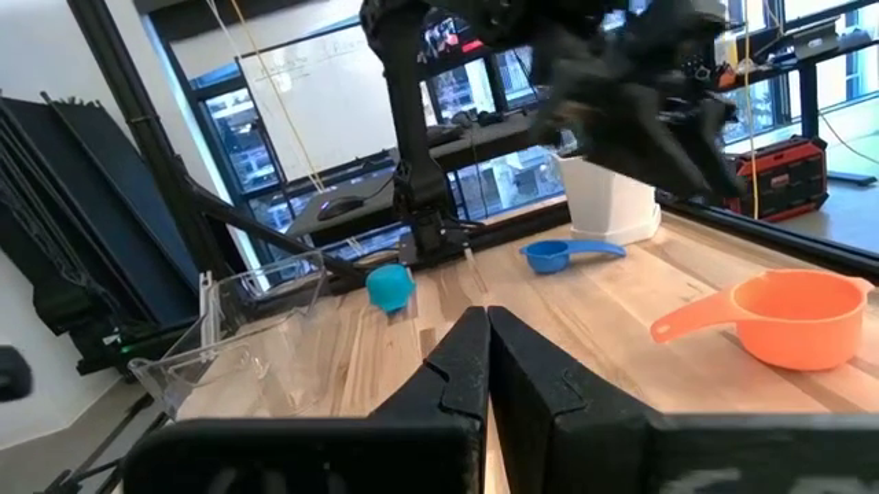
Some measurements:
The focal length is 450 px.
is the gripper right of the orange handle at (712,310)
no
The orange handle at (712,310): how far in front of the fingers, along the direction the hand points?
21.3 cm
